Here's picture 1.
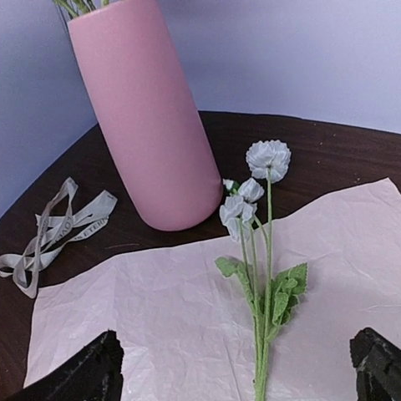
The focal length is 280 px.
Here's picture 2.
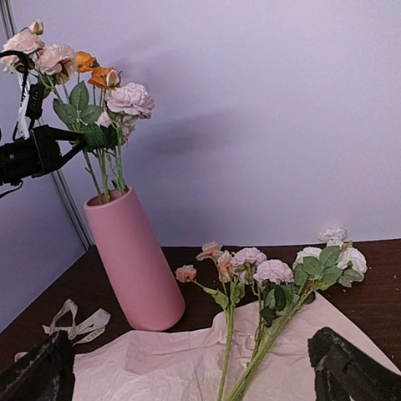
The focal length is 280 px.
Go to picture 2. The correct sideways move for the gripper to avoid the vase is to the right.
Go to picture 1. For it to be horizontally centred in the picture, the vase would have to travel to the right.
